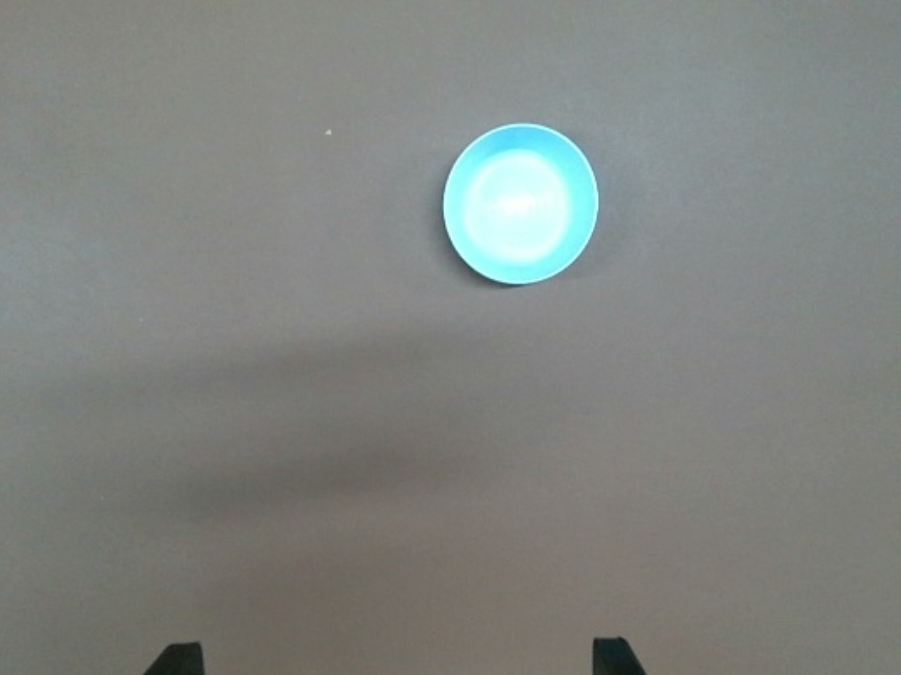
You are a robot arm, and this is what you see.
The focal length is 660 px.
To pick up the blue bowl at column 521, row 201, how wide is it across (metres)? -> roughly 0.124 m
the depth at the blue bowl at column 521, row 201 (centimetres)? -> roughly 53.8 cm
